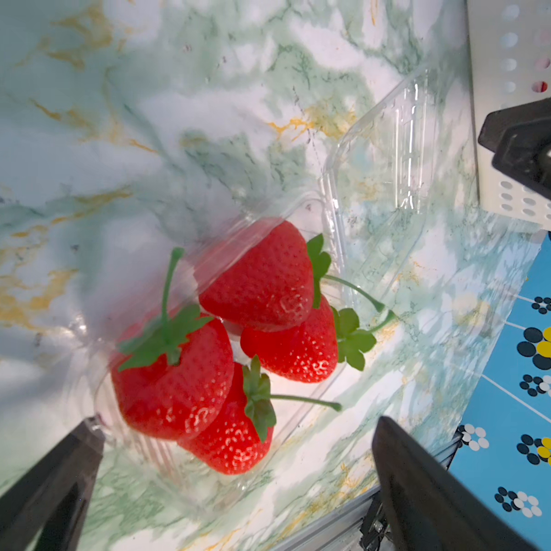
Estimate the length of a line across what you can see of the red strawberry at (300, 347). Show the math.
True size ≈ 3.5 cm
Endpoints: (261, 363), (336, 333)
Size in the image = √((336 - 261)² + (363 - 333)²) = 81 px
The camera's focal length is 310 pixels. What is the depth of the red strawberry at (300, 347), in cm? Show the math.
Distance from the camera = focal length × true size / size in the image = 310 × 3.5 / 81 = 13.4 cm
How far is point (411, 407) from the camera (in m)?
0.367
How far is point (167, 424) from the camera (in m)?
0.100
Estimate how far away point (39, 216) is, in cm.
8.7
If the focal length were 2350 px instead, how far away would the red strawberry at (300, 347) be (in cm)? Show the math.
Distance from the camera = focal length × true size / size in the image = 2350 × 3.5 / 81 = 101.5 cm
